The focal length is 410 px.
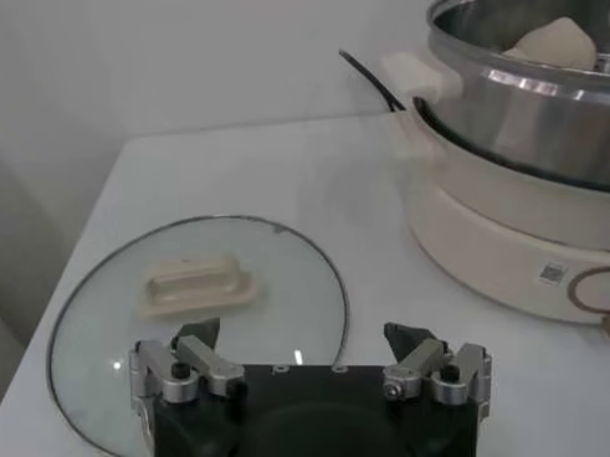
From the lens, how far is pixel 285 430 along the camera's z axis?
131 millimetres

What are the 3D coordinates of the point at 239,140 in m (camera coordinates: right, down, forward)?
(-0.106, -0.140, 0.648)

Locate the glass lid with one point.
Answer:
(107, 323)

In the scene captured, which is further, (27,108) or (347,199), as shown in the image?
(27,108)

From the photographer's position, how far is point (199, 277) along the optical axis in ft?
1.190

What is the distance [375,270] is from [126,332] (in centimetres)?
25.8

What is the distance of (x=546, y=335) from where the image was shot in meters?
0.376

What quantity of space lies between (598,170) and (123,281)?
42.5 cm

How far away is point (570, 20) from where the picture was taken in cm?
41.6

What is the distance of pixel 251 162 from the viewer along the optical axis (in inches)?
23.65

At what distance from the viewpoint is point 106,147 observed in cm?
66.7

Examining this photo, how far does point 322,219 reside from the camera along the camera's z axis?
1.650 feet

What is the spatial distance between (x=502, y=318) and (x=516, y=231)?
9.1 cm

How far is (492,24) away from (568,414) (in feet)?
1.215

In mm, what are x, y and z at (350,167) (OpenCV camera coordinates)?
(64, -87, 586)

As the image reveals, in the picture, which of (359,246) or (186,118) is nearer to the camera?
(359,246)

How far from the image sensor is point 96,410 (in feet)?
1.051

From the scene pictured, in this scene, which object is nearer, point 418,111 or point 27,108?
point 418,111
